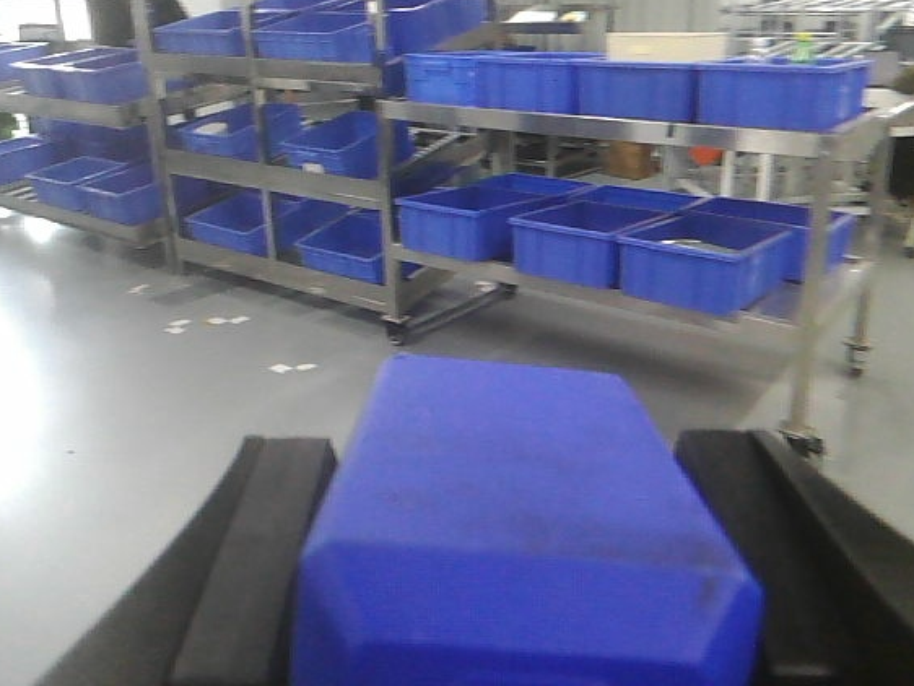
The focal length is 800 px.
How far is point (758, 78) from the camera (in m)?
1.973
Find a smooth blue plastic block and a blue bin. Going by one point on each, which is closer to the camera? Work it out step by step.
Smooth blue plastic block: pixel (565, 243), depth ≈ 223.0 cm
Blue bin: pixel (718, 278), depth ≈ 198.9 cm
Comparison: 198.9 < 223.0
Answer: blue bin
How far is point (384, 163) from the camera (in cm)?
265.4
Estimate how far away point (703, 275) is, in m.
2.010
